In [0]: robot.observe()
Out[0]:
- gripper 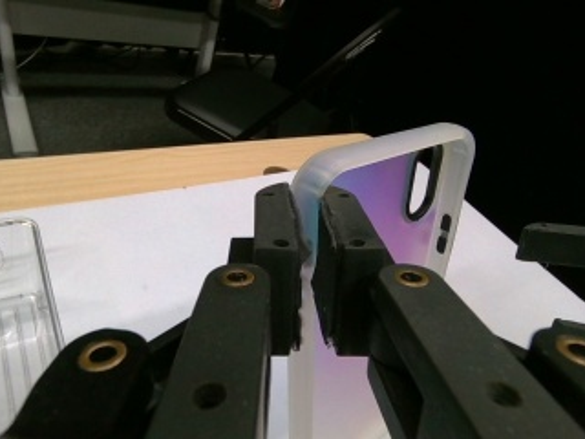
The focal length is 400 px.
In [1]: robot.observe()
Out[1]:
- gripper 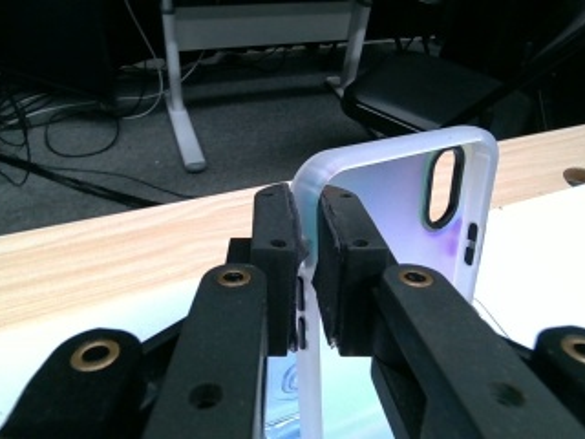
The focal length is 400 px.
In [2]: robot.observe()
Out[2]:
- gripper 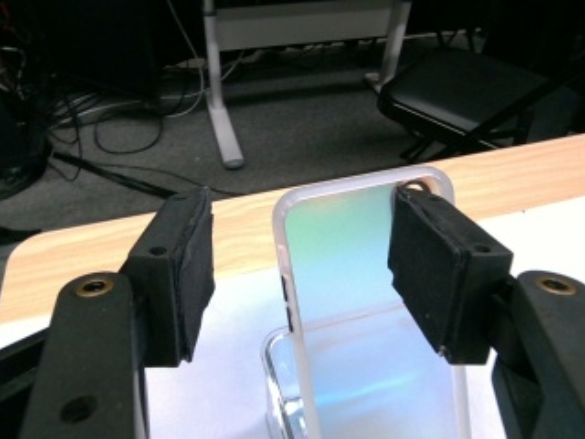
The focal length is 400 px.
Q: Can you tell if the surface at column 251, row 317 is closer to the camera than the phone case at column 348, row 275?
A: No.
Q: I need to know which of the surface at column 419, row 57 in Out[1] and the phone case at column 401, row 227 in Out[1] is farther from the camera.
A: surface at column 419, row 57 in Out[1]
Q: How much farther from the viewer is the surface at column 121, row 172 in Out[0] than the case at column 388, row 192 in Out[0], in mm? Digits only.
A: 304
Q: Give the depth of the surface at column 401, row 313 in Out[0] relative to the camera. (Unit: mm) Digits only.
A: 61
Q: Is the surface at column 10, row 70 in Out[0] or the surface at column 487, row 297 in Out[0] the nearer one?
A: surface at column 487, row 297 in Out[0]
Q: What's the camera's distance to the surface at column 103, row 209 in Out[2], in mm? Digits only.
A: 1228
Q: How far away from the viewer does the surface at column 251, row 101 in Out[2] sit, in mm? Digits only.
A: 1711
